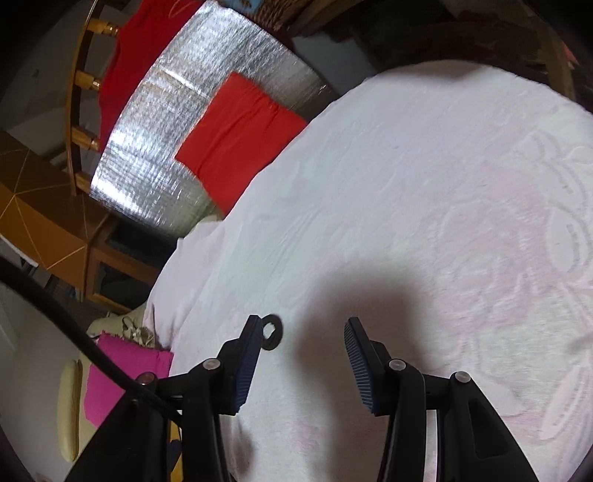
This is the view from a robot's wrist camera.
Which is the more distant of the surface at (363, 342) and the surface at (299, 206)?
Answer: surface at (299, 206)
The surface at (291, 229) or the surface at (281, 116): which one is farther away from the camera?
Answer: surface at (281, 116)
Estimate the camera's range to the surface at (434, 431). Report lengths in meters. Leave out the unit.
Answer: 0.102
